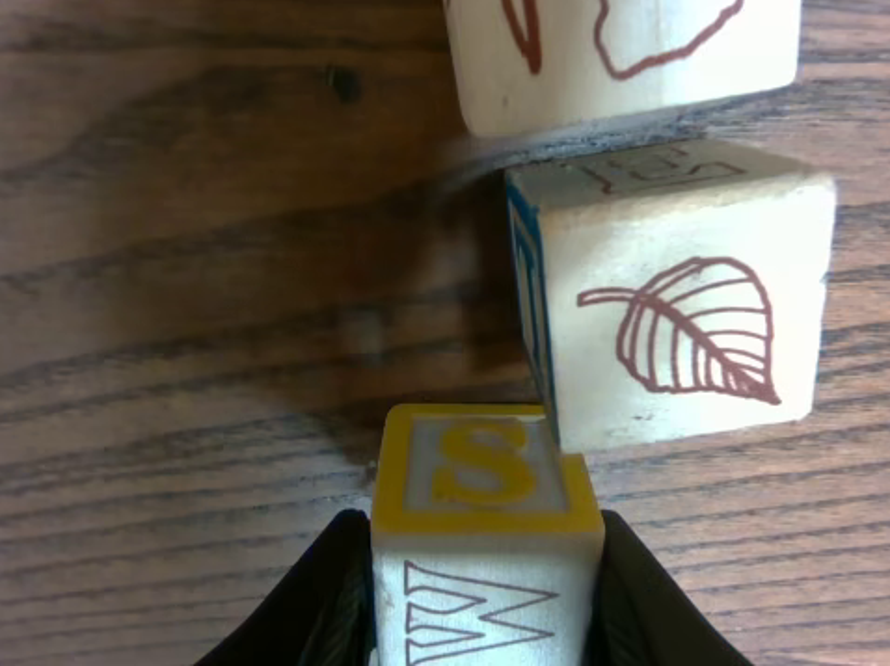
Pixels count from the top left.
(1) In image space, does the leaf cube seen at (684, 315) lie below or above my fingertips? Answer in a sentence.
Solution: In the picture, the leaf cube seen at (684, 315) is above the fingertips.
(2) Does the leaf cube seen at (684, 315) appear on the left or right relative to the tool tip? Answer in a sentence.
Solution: In the photo, the leaf cube seen at (684, 315) is found to the right of the gripper.
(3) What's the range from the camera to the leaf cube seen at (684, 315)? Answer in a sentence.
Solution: Seen from the camera, the leaf cube seen at (684, 315) lies at a depth of 2.5 inches.
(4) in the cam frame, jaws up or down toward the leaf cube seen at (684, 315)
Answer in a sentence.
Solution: As shown by the wrist cam, the gripper reaches the leaf cube seen at (684, 315) in aim by moving up.
